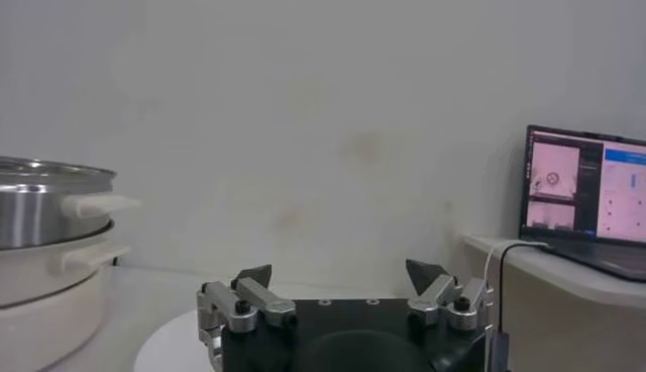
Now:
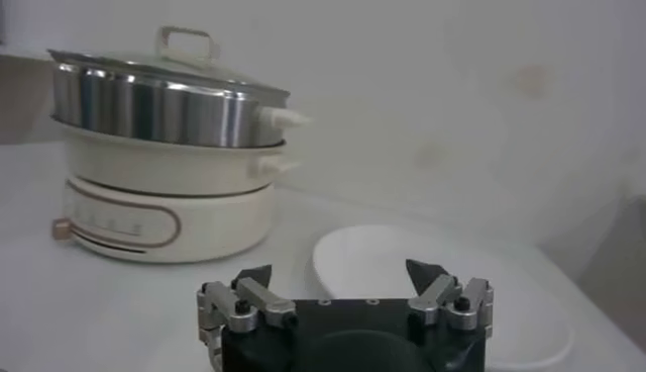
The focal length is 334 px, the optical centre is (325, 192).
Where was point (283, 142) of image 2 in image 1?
[109, 226]
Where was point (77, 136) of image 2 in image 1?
out of view
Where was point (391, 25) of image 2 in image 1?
[241, 100]
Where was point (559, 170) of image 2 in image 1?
[402, 221]
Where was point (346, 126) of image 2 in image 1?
[206, 196]
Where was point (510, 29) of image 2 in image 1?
[345, 105]
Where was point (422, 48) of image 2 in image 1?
[272, 120]
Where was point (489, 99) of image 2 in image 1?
[336, 164]
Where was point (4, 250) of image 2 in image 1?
out of view
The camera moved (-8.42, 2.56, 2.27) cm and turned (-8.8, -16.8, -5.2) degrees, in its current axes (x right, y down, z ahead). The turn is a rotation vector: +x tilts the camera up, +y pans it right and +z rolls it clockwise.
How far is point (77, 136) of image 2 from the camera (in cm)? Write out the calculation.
Match in image 1: out of view, so can't triangulate
Depth by eye ≈ 35.5 cm
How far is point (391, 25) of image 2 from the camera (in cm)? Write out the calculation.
Match in image 1: (241, 100)
Lens distortion: small
Corrected for the turn = (241, 100) rotated by (8.8, 16.8, 5.2) degrees = (350, 42)
Parallax in x = 350 - 391 = -41 px
Pixels from centre = 350 - 325 = 25 px
Depth = (focal length * move right - pixels from centre * move ahead) / parallax = (334 * (-8.42) - 25 * 2.27) / (-41) = (-2812.28 - 56.75) / (-41) = -2869.03 / (-41) = 70.0 cm
